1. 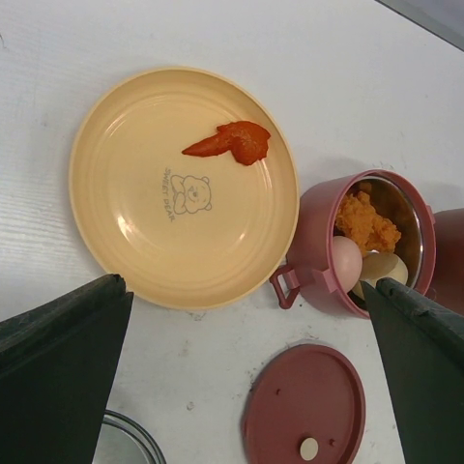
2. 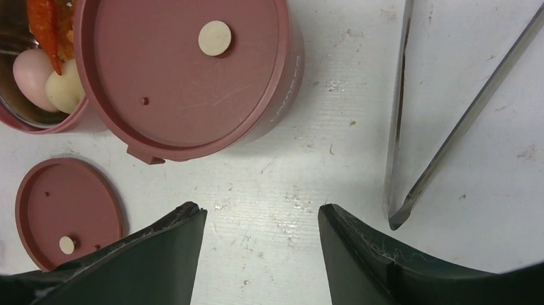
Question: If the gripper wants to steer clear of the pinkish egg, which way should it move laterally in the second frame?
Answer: right

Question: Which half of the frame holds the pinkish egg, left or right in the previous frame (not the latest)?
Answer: right

